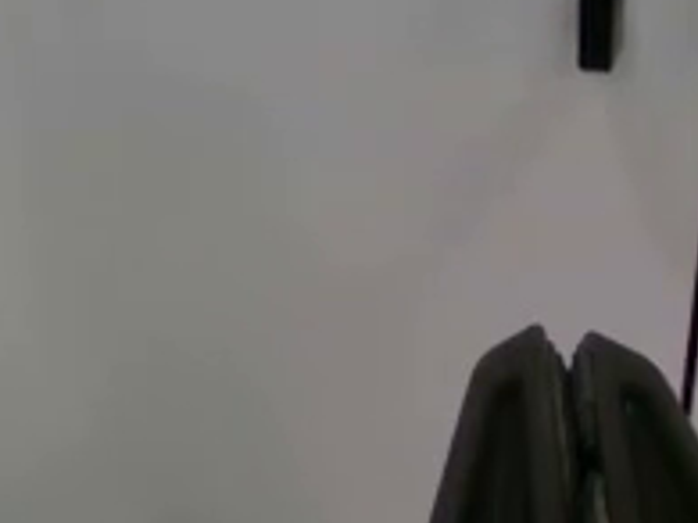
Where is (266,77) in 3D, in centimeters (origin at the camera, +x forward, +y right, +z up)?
(42.9, -2.9, 6.4)

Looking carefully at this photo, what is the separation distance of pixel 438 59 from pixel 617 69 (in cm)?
6.1

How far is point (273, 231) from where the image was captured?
464 millimetres

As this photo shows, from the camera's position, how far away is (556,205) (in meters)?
0.427

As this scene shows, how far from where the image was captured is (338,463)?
52.5 cm

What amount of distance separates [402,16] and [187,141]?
0.327 feet

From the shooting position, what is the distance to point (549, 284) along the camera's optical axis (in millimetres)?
445

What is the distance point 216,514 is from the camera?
56.4cm

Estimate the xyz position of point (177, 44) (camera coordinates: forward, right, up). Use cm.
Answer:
(43.1, -6.0, 7.5)

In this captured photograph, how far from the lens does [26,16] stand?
1.447 feet

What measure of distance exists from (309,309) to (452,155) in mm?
96

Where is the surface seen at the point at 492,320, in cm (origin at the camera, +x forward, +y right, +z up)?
(46.1, 5.7, -2.4)

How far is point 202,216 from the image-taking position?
47.0 centimetres

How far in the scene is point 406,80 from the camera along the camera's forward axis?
16.35 inches

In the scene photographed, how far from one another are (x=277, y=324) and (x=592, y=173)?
0.491 feet

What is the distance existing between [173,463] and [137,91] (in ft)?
0.621

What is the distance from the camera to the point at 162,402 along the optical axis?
0.531m

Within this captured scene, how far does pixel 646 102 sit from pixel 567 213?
0.171 feet
